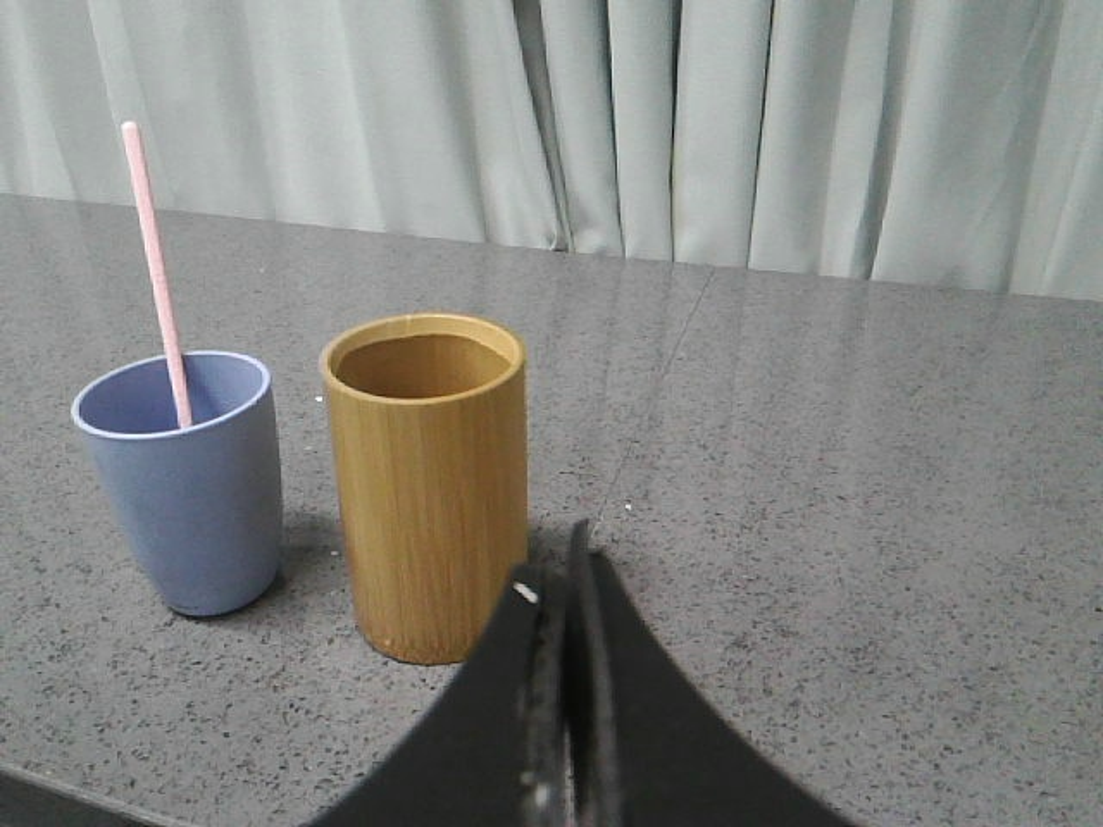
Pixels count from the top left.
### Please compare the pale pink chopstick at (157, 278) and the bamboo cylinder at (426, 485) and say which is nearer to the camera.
the bamboo cylinder

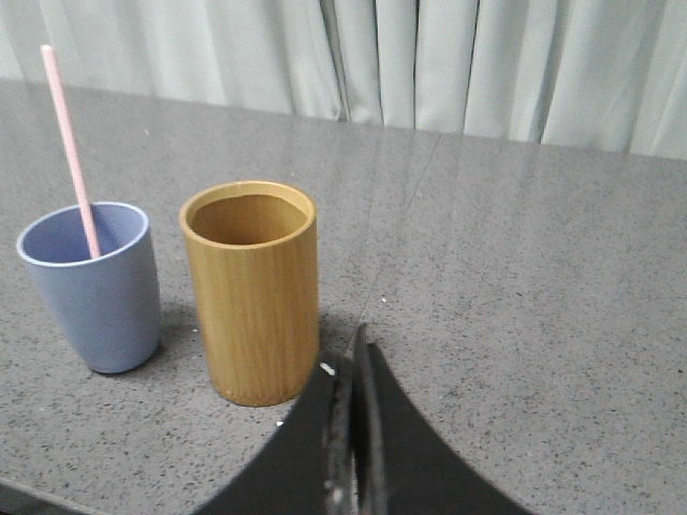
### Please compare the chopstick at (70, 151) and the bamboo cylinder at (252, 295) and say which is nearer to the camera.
the bamboo cylinder

